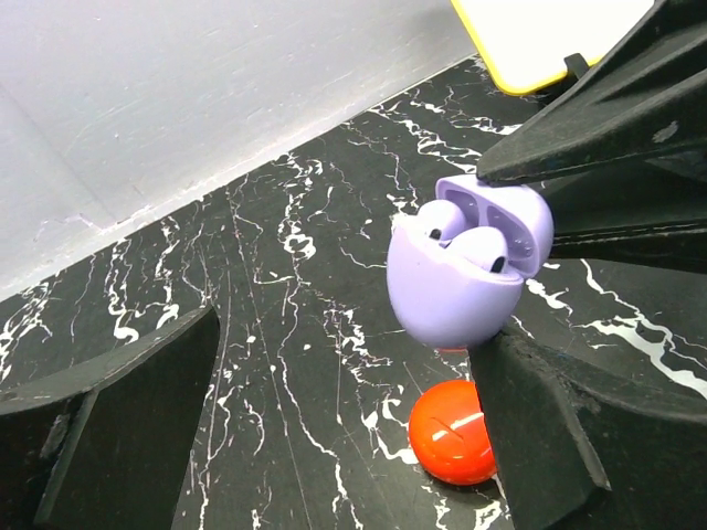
the lavender charging case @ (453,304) left-right relation to gripper = Right.
